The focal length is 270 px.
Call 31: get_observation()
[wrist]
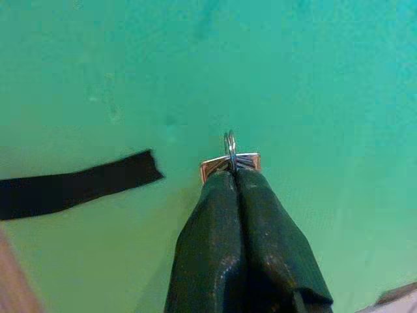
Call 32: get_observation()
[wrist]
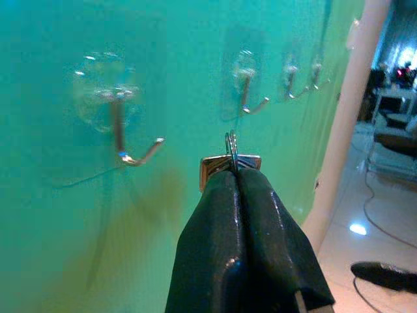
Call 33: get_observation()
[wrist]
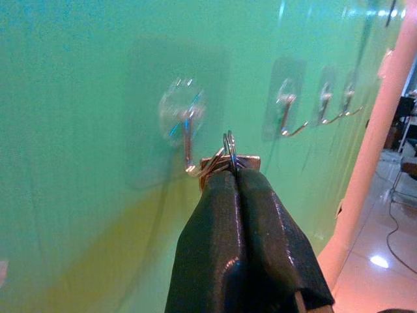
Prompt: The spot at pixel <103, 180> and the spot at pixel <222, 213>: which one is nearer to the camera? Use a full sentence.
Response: Comparing the spot at pixel <103, 180> with the spot at pixel <222, 213>, the nearer to the camera is the spot at pixel <222, 213>.

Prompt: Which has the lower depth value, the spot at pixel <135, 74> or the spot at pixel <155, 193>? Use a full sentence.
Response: The nearer to the camera, of the spot at pixel <135, 74> and the spot at pixel <155, 193>, is the spot at pixel <135, 74>.

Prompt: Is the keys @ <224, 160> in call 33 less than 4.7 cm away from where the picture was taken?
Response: nope

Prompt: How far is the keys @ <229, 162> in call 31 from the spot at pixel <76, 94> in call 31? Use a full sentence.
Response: Between the keys @ <229, 162> in call 31 and the spot at pixel <76, 94> in call 31, the distance is 6.4 cm.

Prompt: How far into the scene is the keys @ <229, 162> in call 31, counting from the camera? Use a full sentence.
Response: The range from the camera to the keys @ <229, 162> in call 31 is 11.3 cm.

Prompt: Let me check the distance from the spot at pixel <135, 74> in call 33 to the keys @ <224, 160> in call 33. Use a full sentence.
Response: The 3D distance between the spot at pixel <135, 74> in call 33 and the keys @ <224, 160> in call 33 comes to 4.7 cm.

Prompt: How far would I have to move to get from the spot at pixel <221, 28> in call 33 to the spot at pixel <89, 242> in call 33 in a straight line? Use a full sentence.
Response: The vector from the spot at pixel <221, 28> in call 33 to the spot at pixel <89, 242> in call 33 has a length of 9.5 cm.

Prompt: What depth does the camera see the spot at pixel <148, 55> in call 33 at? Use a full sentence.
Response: The photo places the spot at pixel <148, 55> in call 33 at a depth of 8.8 cm.

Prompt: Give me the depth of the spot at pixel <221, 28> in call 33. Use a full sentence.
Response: The spot at pixel <221, 28> in call 33 lies at roughly 10.6 cm from the camera.

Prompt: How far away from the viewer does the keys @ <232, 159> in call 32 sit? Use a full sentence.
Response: The distance between the lens and the keys @ <232, 159> in call 32 is 11.2 cm.

